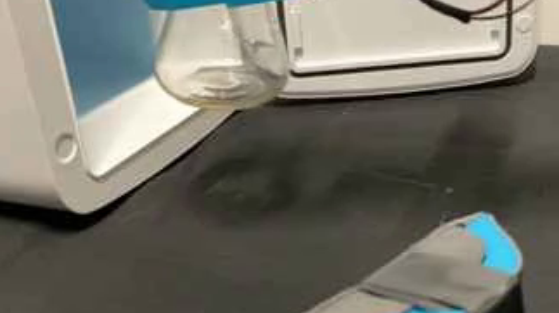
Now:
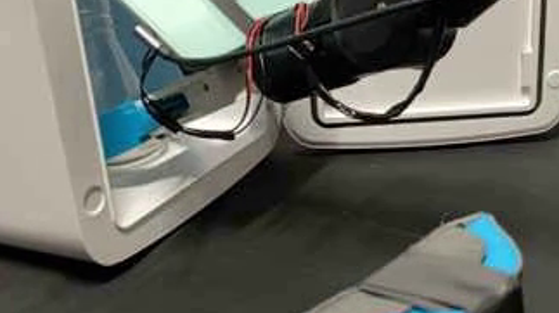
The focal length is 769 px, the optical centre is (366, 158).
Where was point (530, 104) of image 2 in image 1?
[500, 49]
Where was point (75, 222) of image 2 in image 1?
[48, 170]
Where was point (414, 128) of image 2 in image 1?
[385, 76]
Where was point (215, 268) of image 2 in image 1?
[191, 214]
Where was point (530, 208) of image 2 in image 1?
[501, 148]
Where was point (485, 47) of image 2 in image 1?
out of view
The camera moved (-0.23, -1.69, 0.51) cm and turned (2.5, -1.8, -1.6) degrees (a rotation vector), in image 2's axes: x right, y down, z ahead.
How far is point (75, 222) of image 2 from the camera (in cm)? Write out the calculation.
In image 1: (48, 170)
Lens distortion: small
Corrected for the turn = (48, 170) rotated by (-2.5, 1.8, 1.6) degrees = (75, 195)
Disparity in y = 195 - 222 = -27 px
Pixels from centre = 195 - 158 = 37 px
Depth = (focal length * move down - pixels from centre * move ahead) / disparity = (769 * (-1.69) - 37 * 0.51) / (-27) = (-1299.61 - 18.87) / (-27) = -1318.48 / (-27) = 48.8 cm
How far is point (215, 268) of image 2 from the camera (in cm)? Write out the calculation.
In image 1: (191, 214)
Lens distortion: small
Corrected for the turn = (191, 214) rotated by (-2.5, 1.8, 1.6) degrees = (214, 243)
Disparity in y = 243 - 268 = -25 px
Pixels from centre = 243 - 158 = 85 px
Depth = (focal length * move down - pixels from centre * move ahead) / disparity = (769 * (-1.69) - 85 * 0.51) / (-25) = (-1299.61 - 43.35) / (-25) = -1342.96 / (-25) = 53.7 cm
